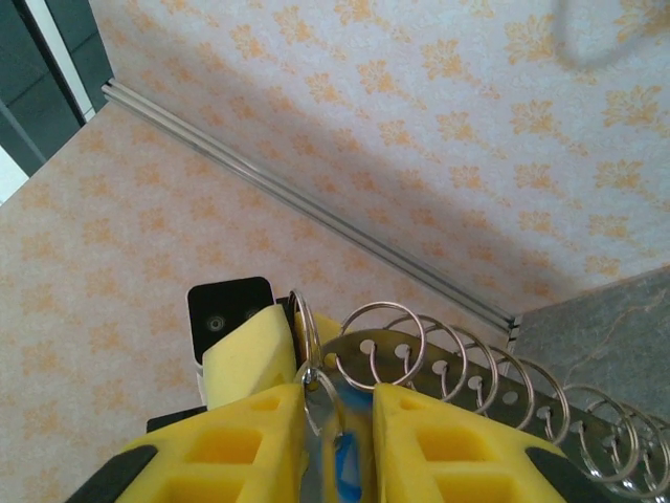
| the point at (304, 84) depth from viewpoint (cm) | 59.2 |
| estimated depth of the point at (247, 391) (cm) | 10.1 |
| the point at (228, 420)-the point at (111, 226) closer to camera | point at (228, 420) |
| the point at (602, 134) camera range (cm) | 44.8 |
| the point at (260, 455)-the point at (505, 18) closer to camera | point at (260, 455) |
